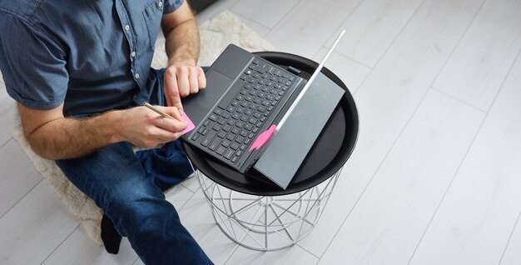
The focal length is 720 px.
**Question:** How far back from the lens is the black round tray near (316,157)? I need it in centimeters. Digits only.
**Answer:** 158.8

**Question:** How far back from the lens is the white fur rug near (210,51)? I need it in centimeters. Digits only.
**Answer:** 229.4

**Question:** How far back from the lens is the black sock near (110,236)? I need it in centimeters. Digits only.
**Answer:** 185.0

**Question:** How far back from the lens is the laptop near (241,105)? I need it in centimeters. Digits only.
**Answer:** 160.4

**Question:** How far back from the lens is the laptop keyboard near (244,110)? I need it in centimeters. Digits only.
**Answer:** 159.6

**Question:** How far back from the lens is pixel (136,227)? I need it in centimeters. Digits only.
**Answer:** 160.7

